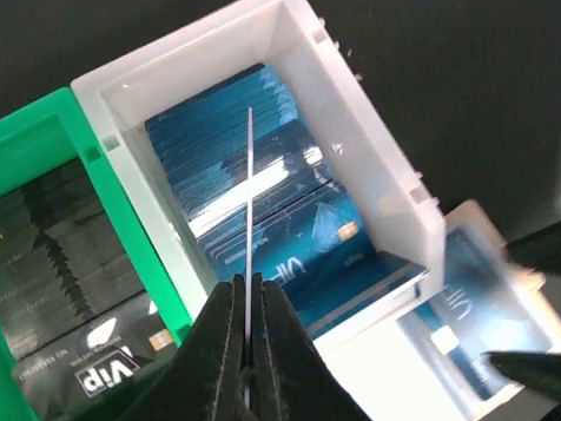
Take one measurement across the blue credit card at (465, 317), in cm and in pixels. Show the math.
Real size ≈ 5.7 cm
Edges: (434, 344), (507, 283)
Apparent size = √((507 - 434)² + (344 - 283)²) = 95 px
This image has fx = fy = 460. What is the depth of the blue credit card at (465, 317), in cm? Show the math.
Depth = focal length × real size / apparent size = 460 × 5.7 / 95 = 27.6 cm
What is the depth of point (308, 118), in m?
0.276
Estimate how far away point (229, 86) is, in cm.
28.1
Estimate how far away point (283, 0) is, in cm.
23.2
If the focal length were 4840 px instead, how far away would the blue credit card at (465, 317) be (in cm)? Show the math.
Depth = focal length × real size / apparent size = 4840 × 5.7 / 95 = 290.4 cm
